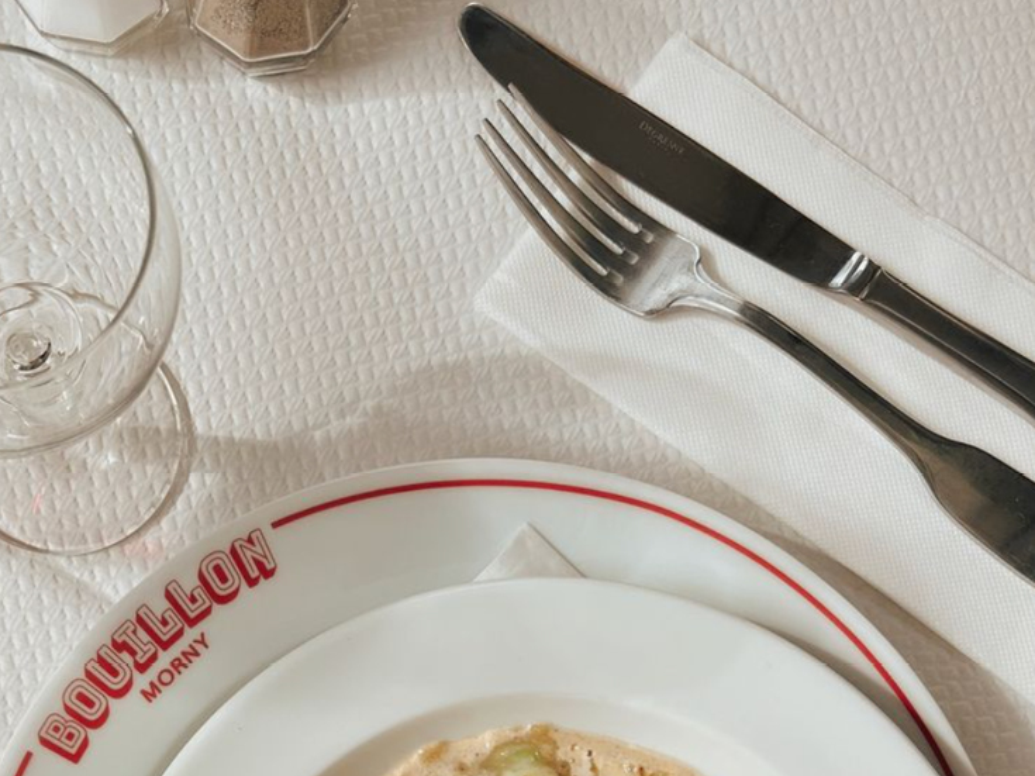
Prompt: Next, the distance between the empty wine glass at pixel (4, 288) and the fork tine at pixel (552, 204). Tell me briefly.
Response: About 135 mm.

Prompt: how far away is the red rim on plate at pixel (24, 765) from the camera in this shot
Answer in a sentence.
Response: The red rim on plate at pixel (24, 765) sits about 590 mm away.

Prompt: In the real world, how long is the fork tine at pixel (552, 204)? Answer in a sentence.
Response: I'd say 47 mm.

